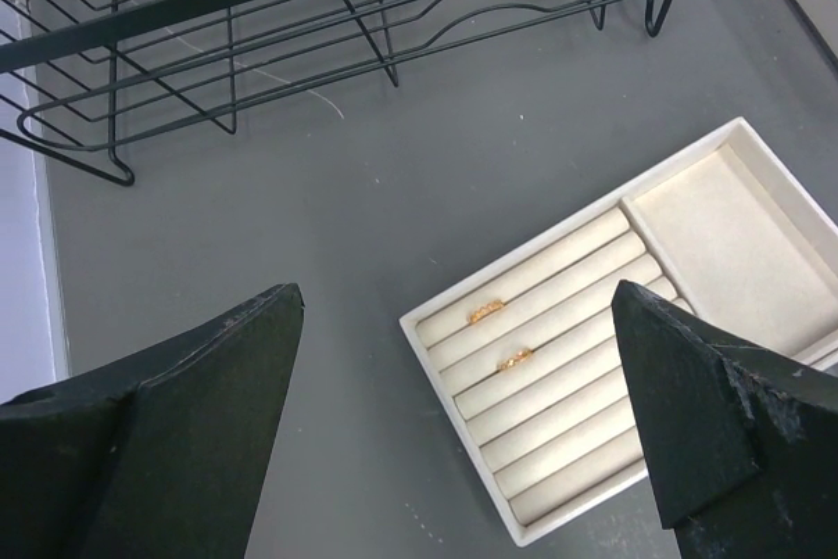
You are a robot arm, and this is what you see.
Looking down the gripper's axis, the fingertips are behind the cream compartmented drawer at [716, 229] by 12.1 cm.
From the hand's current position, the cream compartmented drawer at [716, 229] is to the right.
